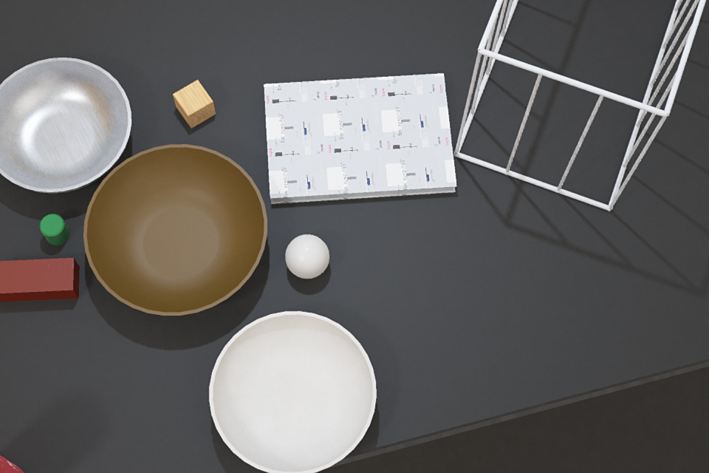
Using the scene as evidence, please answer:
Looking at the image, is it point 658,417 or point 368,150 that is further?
point 658,417

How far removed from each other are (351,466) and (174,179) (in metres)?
0.747

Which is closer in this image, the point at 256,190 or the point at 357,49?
the point at 256,190

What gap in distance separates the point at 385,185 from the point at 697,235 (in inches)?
11.59

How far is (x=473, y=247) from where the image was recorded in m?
1.076

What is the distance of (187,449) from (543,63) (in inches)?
19.80

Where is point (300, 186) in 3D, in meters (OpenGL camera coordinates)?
(-0.050, 0.046, -1.079)

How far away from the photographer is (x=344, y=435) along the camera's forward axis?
0.999 metres

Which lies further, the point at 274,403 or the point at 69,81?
the point at 69,81

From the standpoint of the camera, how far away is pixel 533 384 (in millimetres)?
1032

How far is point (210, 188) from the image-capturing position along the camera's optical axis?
1.078m

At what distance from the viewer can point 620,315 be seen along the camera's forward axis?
105.5 cm

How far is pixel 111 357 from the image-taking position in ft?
3.394

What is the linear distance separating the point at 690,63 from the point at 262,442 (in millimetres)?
557

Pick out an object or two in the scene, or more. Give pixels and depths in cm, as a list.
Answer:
- cylinder [55, 229]: 104.8 cm

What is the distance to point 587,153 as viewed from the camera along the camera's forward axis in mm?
1111

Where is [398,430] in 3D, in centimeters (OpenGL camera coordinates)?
(3.8, -16.9, -101.6)

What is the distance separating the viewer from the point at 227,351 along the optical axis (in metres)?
1.004
